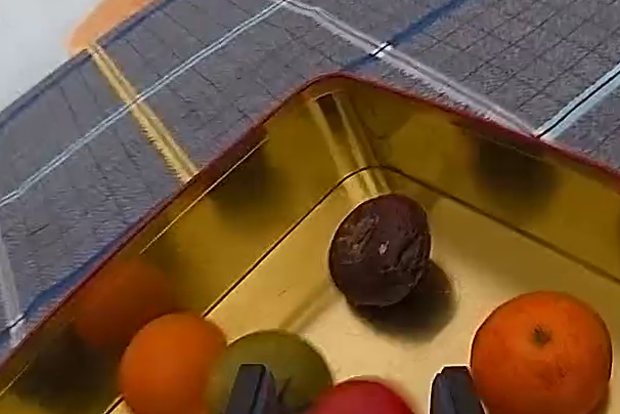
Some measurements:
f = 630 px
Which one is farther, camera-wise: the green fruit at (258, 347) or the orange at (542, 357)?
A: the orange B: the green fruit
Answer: B
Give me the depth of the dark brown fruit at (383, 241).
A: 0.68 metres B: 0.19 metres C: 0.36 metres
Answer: B
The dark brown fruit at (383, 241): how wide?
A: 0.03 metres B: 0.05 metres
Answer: A
